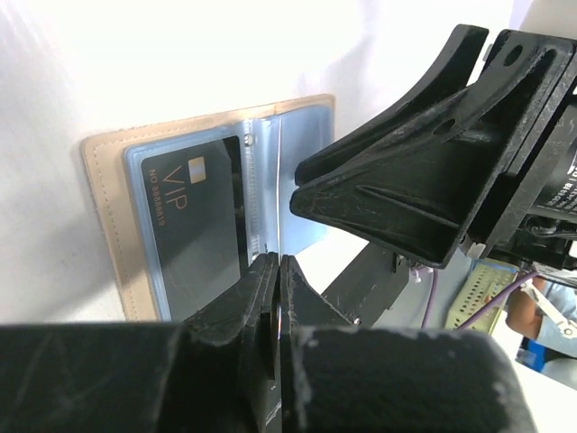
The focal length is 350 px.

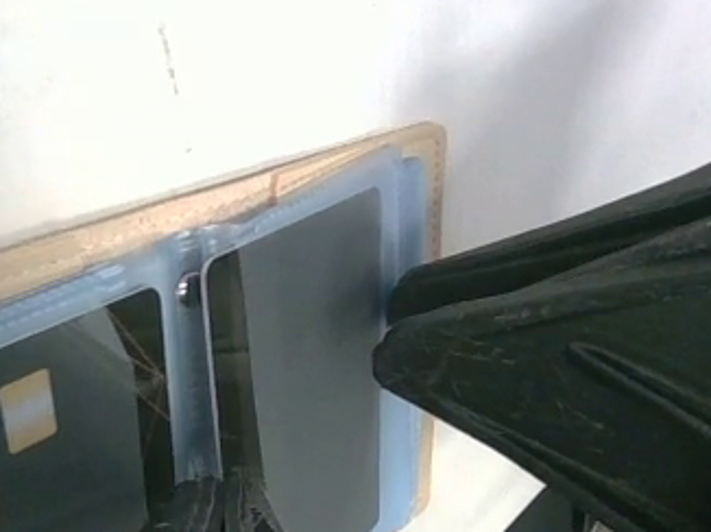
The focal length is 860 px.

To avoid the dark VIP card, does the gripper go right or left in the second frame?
right

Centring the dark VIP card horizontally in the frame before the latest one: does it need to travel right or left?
right

